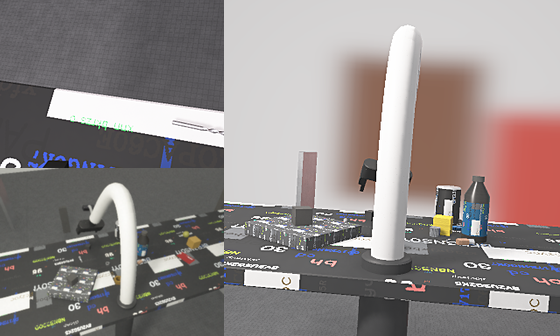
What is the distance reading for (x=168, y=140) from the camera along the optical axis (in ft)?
0.668

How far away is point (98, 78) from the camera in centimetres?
121.9

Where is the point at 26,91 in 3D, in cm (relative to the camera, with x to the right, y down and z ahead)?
(-8.3, 0.8, 26.4)

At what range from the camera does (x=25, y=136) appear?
0.816ft

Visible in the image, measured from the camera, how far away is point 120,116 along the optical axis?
0.734ft

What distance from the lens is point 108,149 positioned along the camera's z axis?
218 millimetres

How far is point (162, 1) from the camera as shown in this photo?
1.236 m

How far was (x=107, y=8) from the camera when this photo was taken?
1.328 m

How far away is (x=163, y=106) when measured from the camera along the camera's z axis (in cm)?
21.3

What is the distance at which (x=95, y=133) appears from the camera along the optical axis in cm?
22.6
